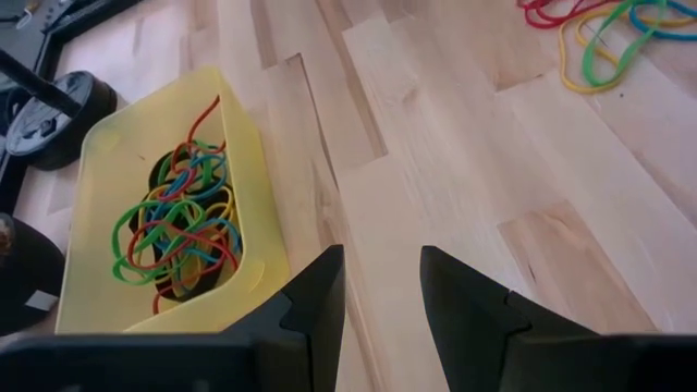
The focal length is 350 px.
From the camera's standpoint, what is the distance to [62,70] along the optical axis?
50.0 centimetres

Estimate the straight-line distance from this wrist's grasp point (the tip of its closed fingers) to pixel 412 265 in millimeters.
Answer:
113

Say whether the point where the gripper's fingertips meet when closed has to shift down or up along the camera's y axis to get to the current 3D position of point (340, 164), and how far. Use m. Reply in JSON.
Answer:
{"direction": "up", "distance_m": 0.045}

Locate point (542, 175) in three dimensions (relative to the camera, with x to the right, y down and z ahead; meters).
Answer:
(0.117, -0.014, 0.215)

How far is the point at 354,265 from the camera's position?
0.753ft

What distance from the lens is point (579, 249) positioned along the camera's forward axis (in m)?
0.191

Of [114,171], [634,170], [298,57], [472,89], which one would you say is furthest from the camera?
[298,57]

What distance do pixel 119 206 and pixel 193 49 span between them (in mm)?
228

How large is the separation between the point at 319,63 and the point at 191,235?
19.1 centimetres

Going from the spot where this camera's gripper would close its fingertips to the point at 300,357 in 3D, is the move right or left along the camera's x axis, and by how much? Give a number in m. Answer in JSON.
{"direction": "left", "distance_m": 0.018}

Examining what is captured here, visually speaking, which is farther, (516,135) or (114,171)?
(114,171)

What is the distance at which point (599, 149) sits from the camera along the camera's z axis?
21.1 centimetres

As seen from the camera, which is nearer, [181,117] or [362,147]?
[362,147]

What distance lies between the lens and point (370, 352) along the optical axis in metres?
0.203

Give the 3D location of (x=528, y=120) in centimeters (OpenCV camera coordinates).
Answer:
(11.8, -5.3, 23.4)

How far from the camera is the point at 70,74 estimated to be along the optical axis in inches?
16.67

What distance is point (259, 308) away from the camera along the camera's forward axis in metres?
0.067

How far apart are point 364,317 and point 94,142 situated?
25.8cm

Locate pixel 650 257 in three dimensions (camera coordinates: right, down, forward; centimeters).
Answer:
(15.4, 3.0, 17.9)

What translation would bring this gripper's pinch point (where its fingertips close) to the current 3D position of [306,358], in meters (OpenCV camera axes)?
(-0.017, 0.006, -0.054)

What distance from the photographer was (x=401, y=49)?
0.301 meters

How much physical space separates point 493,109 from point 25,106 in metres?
0.528

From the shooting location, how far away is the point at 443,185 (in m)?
0.234

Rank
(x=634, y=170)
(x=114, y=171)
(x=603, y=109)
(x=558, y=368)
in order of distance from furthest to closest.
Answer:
1. (x=114, y=171)
2. (x=603, y=109)
3. (x=634, y=170)
4. (x=558, y=368)

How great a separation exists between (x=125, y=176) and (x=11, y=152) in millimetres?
204

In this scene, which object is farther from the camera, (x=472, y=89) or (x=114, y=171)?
(x=114, y=171)

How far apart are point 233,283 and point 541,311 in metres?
0.149
